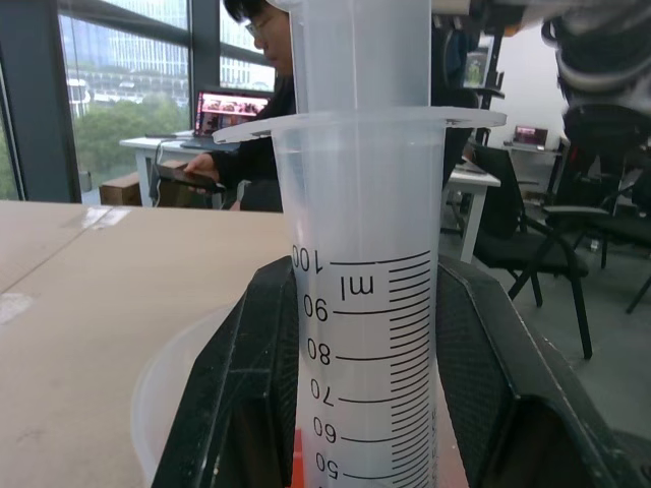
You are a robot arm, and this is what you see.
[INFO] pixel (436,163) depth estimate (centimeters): 8
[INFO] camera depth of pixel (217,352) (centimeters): 7
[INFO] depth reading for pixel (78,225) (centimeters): 47
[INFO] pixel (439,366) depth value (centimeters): 9
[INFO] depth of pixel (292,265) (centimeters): 9
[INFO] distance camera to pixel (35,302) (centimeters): 31
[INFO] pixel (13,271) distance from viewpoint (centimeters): 35
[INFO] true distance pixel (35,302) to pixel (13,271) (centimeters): 7
